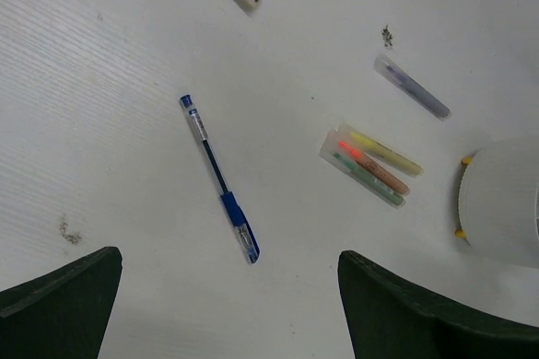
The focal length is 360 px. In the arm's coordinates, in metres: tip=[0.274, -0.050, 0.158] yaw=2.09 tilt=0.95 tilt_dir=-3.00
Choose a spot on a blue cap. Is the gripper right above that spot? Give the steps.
Blue cap: pixel (185, 100)
Spot straight below the gripper: (148, 231)
Error right in the image ≈ 0.027 m
Error up in the image ≈ 0.101 m
Image right, in the arm's axes = (cos(yaw), sin(yaw)) = (cos(2.09), sin(2.09)) = (-0.496, 0.868)
Image up, in the arm's axes = (-sin(yaw), cos(yaw)) = (-0.868, -0.496)
Move = error right * image right + error up * image up = 0.027 * (-0.496, 0.868) + 0.101 * (-0.868, -0.496) = (-0.101, -0.027) m
Target = tip + move = (0.274, -0.050) + (-0.101, -0.027) = (0.173, -0.077) m
Length of the move = sqrt((-0.101)^2 + (-0.027)^2) = 0.105 m
Lined up (within 0.02 m)? 0.105 >= 0.02, so no
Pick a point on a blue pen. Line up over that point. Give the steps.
Blue pen: pixel (242, 229)
Spot straight below the gripper: (148, 231)
Error right in the image ≈ 0.078 m
Error up in the image ≈ 0.000 m
Image right, in the arm's axes = (cos(yaw), sin(yaw)) = (cos(2.09), sin(2.09)) = (-0.496, 0.868)
Image up, in the arm's axes = (-sin(yaw), cos(yaw)) = (-0.868, -0.496)
Move = error right * image right + error up * image up = 0.078 * (-0.496, 0.868) + 0.000 * (-0.868, -0.496) = (-0.039, 0.068) m
Target = tip + move = (0.274, -0.050) + (-0.039, 0.068) = (0.235, 0.018) m
Length of the move = sqrt((-0.039)^2 + 0.068^2) = 0.078 m
Lined up before the move (within 0.02 m)? 0.078 >= 0.02, so no
